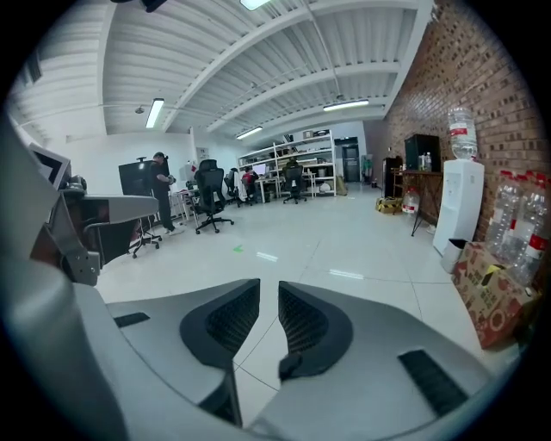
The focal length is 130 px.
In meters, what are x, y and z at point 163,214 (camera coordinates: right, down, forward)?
(-2.074, -0.012, 2.042)

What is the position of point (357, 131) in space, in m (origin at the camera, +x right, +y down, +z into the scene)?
(3.703, -3.654, 4.447)

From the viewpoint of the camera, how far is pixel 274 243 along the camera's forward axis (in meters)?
1.451

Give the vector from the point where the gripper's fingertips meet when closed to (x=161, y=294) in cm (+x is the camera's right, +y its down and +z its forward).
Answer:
(-87.2, 57.1, 63.9)

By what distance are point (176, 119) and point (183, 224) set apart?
3016 millimetres

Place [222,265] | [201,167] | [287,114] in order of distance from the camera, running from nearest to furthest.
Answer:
[222,265]
[201,167]
[287,114]

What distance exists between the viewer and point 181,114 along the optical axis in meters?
2.562

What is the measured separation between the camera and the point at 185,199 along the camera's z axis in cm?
284.8

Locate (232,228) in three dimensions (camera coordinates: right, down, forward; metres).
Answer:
(-0.671, 0.218, 2.099)

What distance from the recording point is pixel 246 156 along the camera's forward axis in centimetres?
503.1

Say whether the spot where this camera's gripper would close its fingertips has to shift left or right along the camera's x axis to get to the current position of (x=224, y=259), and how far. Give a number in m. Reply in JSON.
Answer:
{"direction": "left", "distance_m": 0.475}

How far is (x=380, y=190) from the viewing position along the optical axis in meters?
4.024

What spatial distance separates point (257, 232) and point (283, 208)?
132.4 centimetres

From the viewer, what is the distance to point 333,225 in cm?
173.0

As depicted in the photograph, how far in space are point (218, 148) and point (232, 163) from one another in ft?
2.729

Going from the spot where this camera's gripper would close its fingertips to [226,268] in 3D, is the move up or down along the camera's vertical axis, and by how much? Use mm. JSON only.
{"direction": "down", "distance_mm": 422}

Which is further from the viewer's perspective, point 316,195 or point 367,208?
point 316,195

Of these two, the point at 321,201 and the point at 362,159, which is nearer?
the point at 321,201

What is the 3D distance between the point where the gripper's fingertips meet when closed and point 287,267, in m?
0.995

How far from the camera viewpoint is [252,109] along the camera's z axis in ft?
10.507

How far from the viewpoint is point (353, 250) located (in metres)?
1.097

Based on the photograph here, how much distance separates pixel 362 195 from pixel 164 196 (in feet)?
16.806

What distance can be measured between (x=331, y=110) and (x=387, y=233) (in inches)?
165.03

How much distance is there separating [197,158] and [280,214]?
3.339 metres

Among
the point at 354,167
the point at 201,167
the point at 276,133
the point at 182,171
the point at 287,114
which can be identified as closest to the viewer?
the point at 201,167

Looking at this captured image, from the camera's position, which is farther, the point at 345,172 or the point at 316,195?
the point at 345,172

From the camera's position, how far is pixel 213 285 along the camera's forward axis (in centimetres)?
87.7
